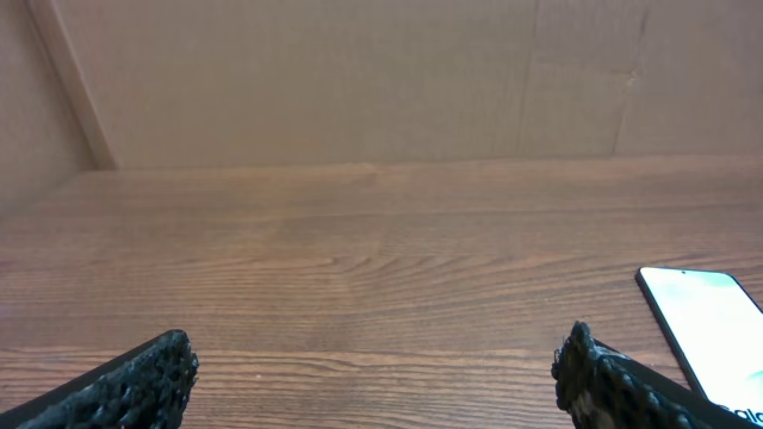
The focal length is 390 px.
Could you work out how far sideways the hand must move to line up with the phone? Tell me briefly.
My estimate is 25.8 cm to the right.
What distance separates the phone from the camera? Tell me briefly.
Close to 30.2 cm.
